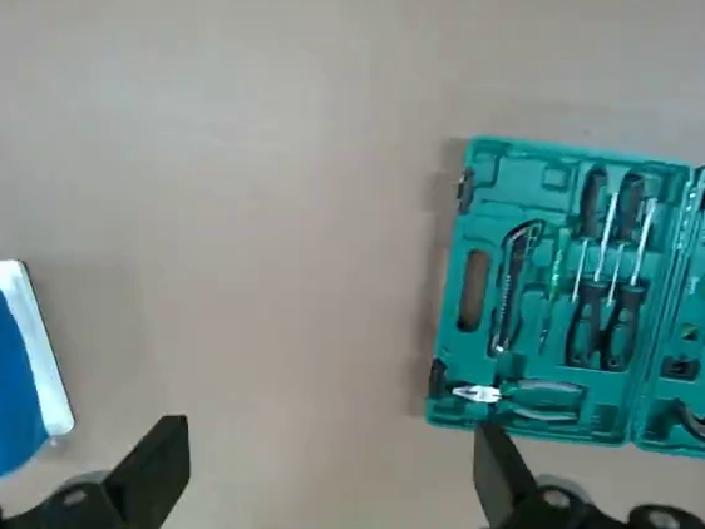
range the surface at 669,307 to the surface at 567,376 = 143 millimeters
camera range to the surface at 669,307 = 565 millimeters
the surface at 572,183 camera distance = 557 millimeters
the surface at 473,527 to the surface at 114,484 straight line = 668 millimeters
